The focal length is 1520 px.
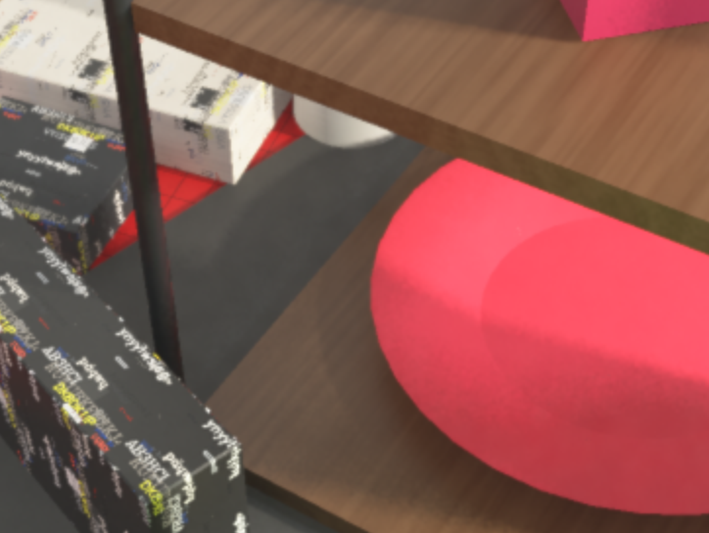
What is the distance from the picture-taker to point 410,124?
1.389 feet

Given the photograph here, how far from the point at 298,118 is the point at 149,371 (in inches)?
9.96

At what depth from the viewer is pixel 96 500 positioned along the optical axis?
1.784ft

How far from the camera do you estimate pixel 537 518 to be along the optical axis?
23.02 inches

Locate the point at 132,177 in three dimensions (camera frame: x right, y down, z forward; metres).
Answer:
(-0.074, -0.030, 0.504)

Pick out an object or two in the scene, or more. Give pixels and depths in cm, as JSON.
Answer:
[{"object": "box", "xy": [47, 175], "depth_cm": 69.7}, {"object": "plate", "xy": [614, 353], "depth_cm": 63.6}]

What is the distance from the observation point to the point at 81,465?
537mm

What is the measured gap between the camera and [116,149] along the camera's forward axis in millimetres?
708

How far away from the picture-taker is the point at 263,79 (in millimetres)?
444

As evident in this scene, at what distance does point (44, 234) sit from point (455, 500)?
0.227 meters

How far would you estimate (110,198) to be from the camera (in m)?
0.693

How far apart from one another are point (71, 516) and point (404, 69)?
25.2 cm

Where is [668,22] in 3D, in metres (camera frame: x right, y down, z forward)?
(0.089, -0.069, 0.440)

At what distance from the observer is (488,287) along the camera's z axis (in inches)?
26.05

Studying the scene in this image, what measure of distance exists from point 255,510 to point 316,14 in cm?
23.0
